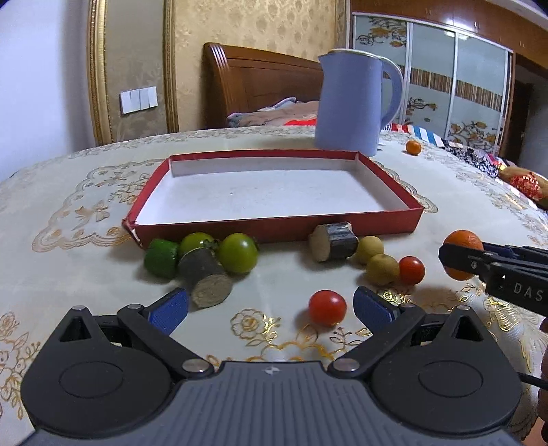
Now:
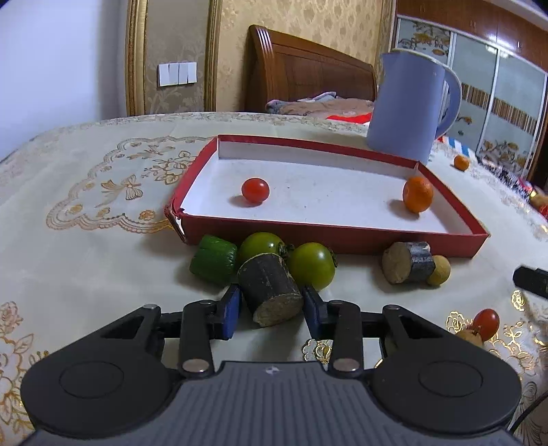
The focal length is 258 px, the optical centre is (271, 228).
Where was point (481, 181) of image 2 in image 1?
[435, 161]
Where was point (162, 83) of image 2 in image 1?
[125, 110]
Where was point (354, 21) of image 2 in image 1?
[308, 24]
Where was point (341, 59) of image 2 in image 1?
[298, 64]
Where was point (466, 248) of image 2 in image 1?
[403, 223]
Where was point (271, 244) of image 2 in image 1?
[202, 240]
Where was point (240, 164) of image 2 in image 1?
[192, 178]
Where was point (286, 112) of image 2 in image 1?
[246, 123]
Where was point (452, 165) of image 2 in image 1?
[405, 151]
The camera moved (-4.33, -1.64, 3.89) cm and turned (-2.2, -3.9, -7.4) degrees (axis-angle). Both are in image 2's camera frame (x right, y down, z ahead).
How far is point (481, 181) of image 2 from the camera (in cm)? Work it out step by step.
In image 1: (435, 161)
Lens distortion: too large to triangulate
Depth ≈ 47.7 cm
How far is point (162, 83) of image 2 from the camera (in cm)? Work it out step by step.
In image 1: (125, 110)
Lens distortion: too large to triangulate
Depth ≈ 78.6 cm
